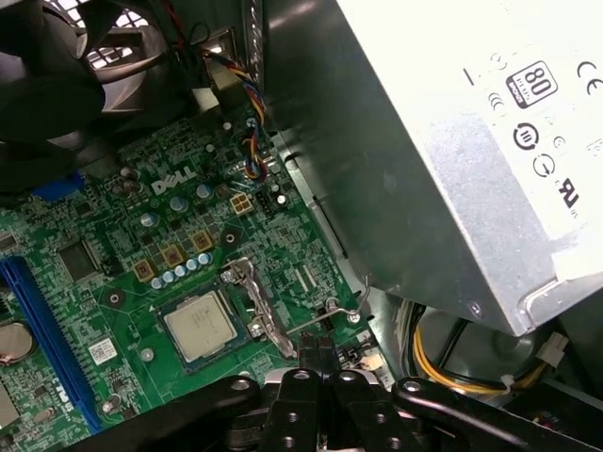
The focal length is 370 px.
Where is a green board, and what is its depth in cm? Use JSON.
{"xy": [281, 240], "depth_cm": 22.6}
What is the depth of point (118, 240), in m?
0.218
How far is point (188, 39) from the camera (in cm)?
12.6
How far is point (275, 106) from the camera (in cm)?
21.2
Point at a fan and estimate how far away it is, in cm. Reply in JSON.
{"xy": [66, 110], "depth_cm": 12.7}
